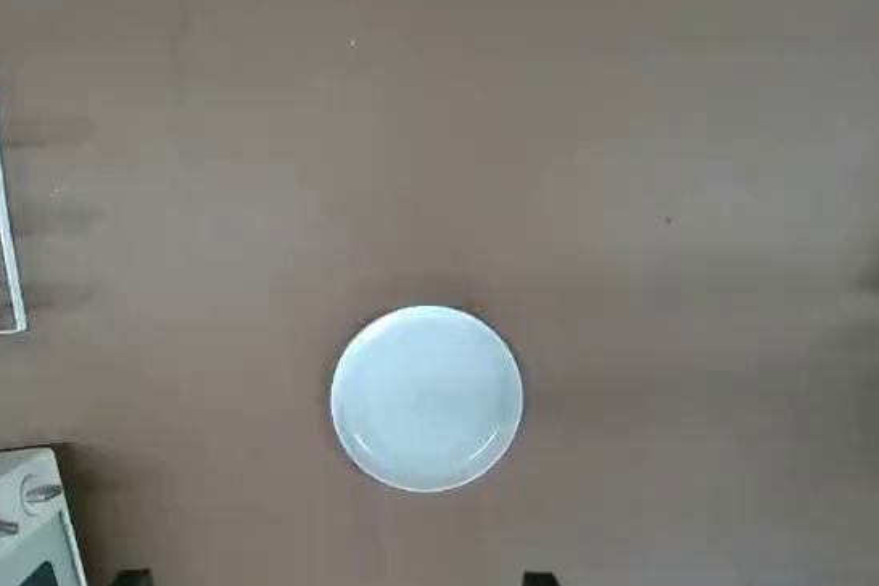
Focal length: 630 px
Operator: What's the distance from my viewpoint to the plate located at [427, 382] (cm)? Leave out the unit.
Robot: 62
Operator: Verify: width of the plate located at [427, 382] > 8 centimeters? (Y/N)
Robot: Y
